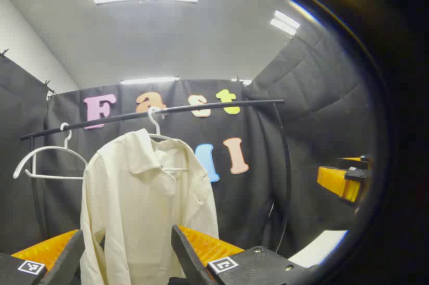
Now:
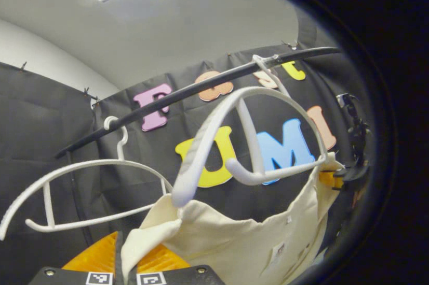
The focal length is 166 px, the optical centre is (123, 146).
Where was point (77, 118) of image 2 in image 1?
[33, 106]
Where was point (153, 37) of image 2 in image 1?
[123, 46]
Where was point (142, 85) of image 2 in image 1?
[94, 90]
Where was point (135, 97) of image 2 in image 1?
[85, 99]
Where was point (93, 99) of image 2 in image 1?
[50, 92]
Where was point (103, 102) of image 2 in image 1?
[58, 96]
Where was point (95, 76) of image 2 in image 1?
[60, 71]
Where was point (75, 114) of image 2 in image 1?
[32, 102]
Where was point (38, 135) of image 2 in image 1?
[1, 117]
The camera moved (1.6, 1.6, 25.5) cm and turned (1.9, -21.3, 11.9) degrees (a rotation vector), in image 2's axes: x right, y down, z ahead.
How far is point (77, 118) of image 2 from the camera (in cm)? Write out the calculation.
In image 1: (33, 106)
Lens distortion: too large to triangulate
Depth ≈ 116.2 cm
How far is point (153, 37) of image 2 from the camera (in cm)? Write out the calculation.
In image 1: (123, 46)
Lens distortion: too large to triangulate
Depth ≈ 176.4 cm
